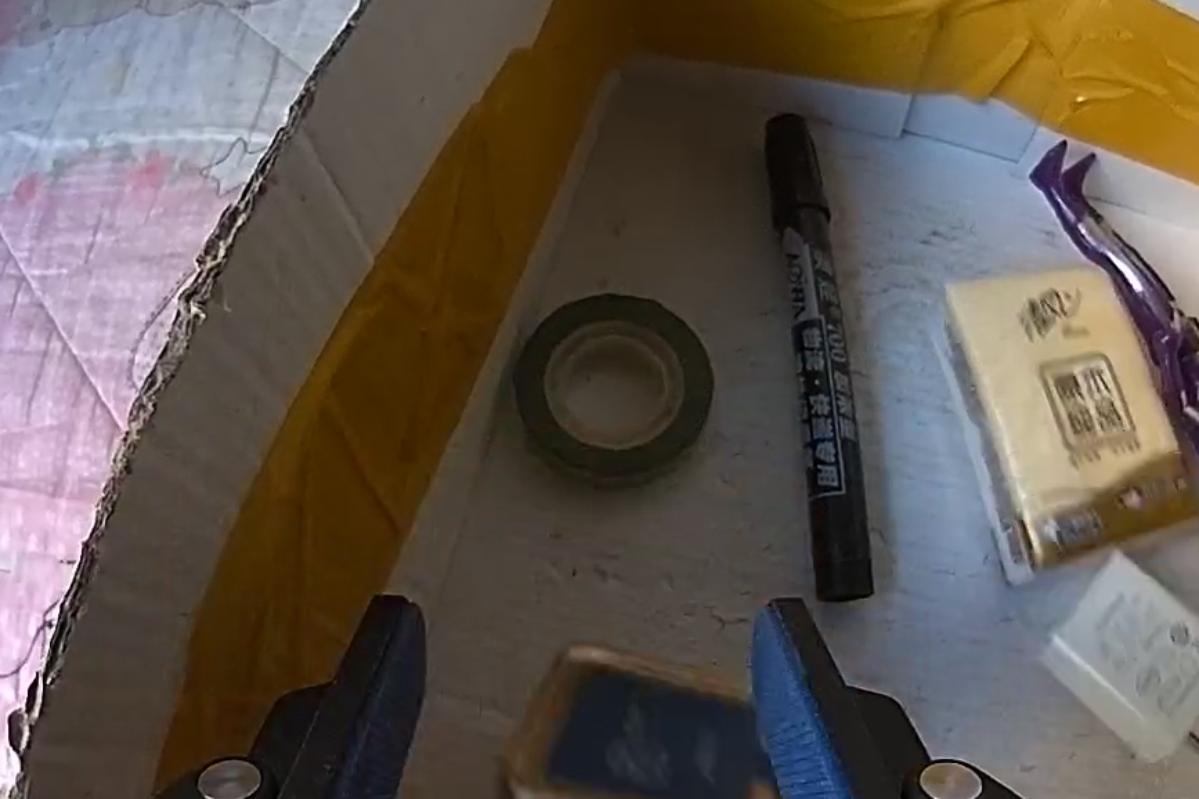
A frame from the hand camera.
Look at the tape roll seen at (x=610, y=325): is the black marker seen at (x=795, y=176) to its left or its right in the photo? right
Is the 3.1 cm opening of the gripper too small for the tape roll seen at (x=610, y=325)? yes
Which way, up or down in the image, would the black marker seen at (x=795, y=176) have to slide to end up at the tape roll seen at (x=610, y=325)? down
